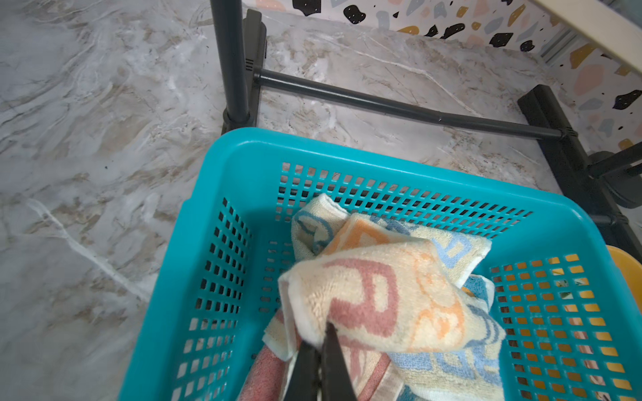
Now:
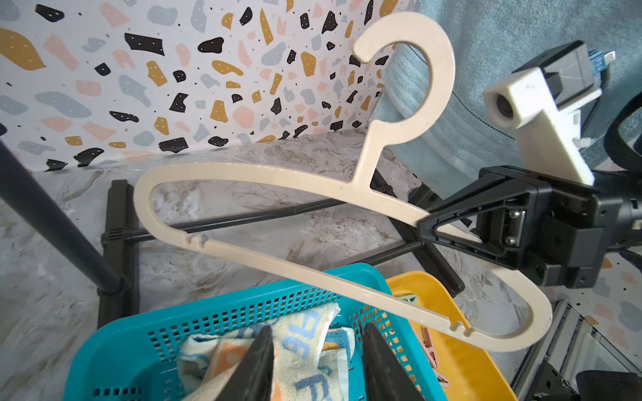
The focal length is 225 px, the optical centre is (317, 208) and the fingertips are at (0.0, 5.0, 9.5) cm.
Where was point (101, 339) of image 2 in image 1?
[240, 140]
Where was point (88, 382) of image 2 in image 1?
[221, 182]
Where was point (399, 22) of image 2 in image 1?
out of view
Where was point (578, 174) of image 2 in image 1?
out of view
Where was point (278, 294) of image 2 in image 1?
[443, 188]
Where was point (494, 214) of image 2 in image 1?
out of view
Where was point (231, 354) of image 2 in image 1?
[366, 235]
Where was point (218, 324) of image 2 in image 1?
[353, 196]
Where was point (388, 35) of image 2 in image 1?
out of view
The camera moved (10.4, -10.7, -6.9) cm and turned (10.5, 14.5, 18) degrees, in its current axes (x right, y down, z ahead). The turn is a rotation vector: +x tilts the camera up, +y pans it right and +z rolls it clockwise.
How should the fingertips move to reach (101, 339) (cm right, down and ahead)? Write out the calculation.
Same point in image 1: (240, 140)
Lens distortion: small, but non-square pixels can throw off triangulation
Depth by eye: about 21.2 cm
Right of the camera: about -20.4 cm
Down from the camera: about 11.6 cm
From the fingertips = (right, down, depth) - fingertips = (-20.4, 11.6, 21.2) - (0.0, 5.0, 9.5) = (-20.4, 6.6, 11.7) cm
Between the fingers? no
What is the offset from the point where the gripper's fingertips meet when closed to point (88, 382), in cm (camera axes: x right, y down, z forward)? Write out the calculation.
Same point in image 1: (221, 182)
Lens distortion: small, but non-square pixels can throw off triangulation
Depth by eye: about 19.7 cm
Right of the camera: about -20.2 cm
Down from the camera: about 14.3 cm
From the fingertips = (right, down, depth) - fingertips = (-20.2, 14.3, 19.7) - (0.0, 5.0, 9.5) = (-20.2, 9.3, 10.2) cm
Between the fingers? no
